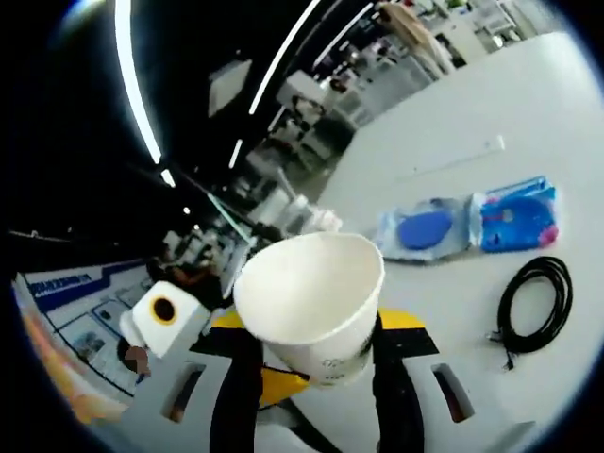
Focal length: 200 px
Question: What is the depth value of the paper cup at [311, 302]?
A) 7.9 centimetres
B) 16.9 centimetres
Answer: A)

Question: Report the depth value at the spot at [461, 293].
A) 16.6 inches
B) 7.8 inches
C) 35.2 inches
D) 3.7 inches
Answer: B)

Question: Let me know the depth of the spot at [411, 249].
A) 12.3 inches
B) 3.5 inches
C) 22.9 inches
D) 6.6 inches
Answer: A)

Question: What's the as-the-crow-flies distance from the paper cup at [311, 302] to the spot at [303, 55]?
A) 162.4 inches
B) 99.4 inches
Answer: A)

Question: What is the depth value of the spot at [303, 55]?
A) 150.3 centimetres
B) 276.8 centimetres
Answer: B)

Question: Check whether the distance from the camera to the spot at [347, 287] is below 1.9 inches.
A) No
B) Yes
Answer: A)

